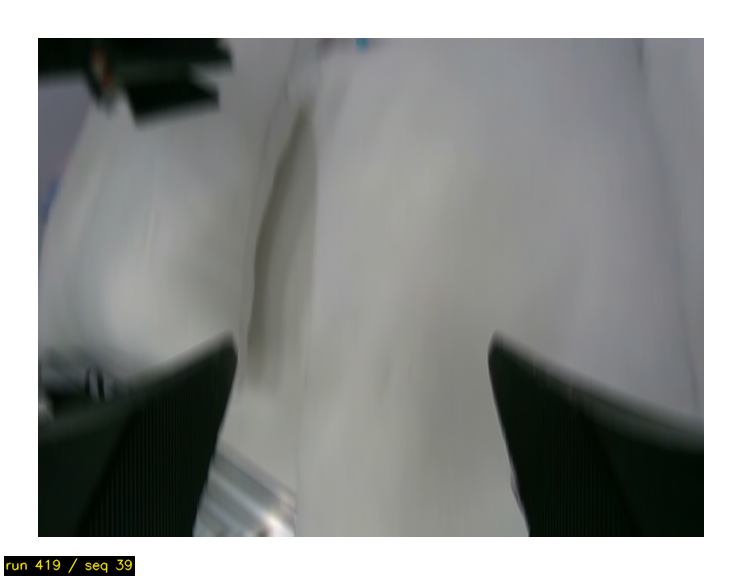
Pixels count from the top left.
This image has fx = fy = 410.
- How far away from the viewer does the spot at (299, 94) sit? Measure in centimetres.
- 52.0 cm
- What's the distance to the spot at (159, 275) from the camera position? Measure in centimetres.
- 43.1 cm
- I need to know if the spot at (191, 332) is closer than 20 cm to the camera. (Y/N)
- N
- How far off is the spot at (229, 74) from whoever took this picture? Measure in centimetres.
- 47.3 cm
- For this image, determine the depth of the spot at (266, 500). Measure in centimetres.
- 46.6 cm
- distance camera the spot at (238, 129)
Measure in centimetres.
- 48.2 cm
